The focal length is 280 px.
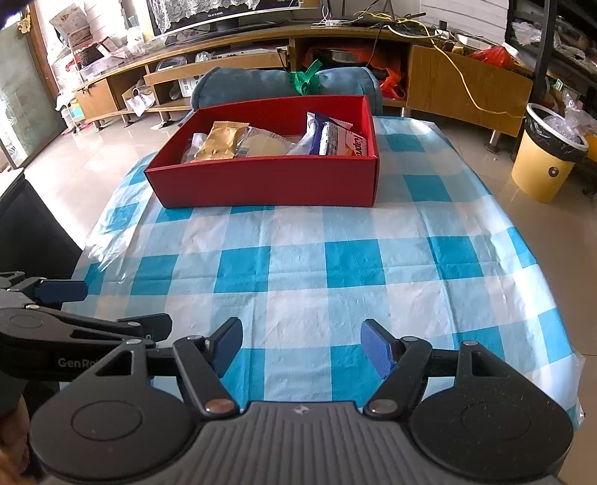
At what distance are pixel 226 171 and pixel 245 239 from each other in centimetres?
8.0

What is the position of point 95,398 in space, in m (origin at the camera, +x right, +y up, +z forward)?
(-0.050, -0.034, 0.048)

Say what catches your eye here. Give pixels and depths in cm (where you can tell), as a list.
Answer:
- yellow waste bin (549,164)
- gold packet (222,142): 31.5 cm

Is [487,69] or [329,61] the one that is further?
[329,61]

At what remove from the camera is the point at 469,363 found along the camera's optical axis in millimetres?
68

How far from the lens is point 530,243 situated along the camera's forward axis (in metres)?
0.598

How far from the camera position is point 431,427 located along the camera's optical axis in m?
0.045

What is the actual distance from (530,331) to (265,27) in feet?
4.141

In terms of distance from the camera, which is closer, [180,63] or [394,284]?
[394,284]

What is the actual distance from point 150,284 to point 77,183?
127.7cm

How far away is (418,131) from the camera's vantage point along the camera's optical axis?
0.406m

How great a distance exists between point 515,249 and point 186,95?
4.426 feet

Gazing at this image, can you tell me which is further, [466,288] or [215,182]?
[215,182]

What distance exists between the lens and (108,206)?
39.2 centimetres

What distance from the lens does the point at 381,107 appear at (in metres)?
0.443

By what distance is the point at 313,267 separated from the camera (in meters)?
0.274

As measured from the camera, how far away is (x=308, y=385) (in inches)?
8.38

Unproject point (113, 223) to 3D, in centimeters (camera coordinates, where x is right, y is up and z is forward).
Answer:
(-29.2, 5.7, 36.0)
